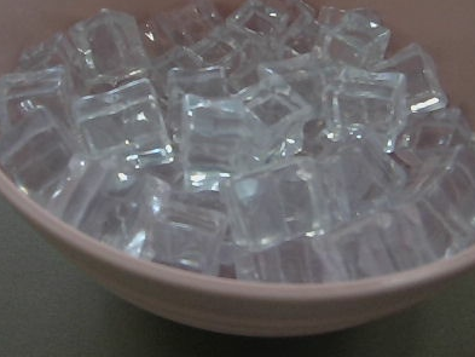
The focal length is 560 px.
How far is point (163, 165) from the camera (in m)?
0.18
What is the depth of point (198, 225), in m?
0.16
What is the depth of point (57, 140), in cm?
17.3
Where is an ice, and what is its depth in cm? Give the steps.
Position in the image: (120, 122)
Edge pixels: (86, 141), (162, 118)
Size in pixels = sqrt((162 - 86)^2 + (141 - 118)^2) = 79 px
True size: about 2.7 cm
Depth = focal length * true size / size in pixels = 560 * 2.7 / 79 = 19.1 cm
